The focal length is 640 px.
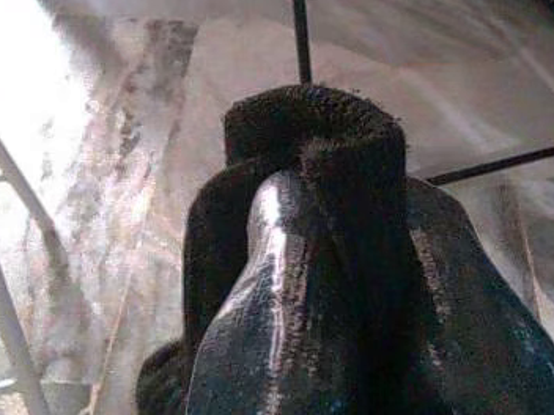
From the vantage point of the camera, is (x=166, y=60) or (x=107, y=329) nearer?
(x=107, y=329)

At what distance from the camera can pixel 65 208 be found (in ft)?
3.32

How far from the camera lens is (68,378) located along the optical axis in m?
0.85

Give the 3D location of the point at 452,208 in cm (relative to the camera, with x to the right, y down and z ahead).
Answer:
(2.2, 0.0, 7.7)

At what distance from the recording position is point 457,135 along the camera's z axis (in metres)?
1.10

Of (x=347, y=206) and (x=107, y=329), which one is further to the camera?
(x=107, y=329)

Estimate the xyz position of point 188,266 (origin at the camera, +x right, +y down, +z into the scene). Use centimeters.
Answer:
(-1.5, 1.0, 11.2)

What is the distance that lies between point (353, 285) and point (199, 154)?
1030mm

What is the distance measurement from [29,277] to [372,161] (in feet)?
3.13

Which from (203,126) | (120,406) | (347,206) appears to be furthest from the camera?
(203,126)

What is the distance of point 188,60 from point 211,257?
1157 mm

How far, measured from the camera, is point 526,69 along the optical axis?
1210 millimetres

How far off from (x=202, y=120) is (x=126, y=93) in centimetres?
15.7

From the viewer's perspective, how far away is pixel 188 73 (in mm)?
1196

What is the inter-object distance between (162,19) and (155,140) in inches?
13.05

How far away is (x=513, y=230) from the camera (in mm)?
993

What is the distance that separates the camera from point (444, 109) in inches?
44.93

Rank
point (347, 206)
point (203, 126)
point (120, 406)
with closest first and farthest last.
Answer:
point (347, 206)
point (120, 406)
point (203, 126)

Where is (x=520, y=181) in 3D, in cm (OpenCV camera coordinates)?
(41.2, -4.4, 105.0)

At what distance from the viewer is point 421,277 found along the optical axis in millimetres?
66

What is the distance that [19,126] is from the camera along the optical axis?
111.1cm

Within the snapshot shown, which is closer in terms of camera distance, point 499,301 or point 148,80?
point 499,301

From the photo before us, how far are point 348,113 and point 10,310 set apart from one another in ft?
2.13
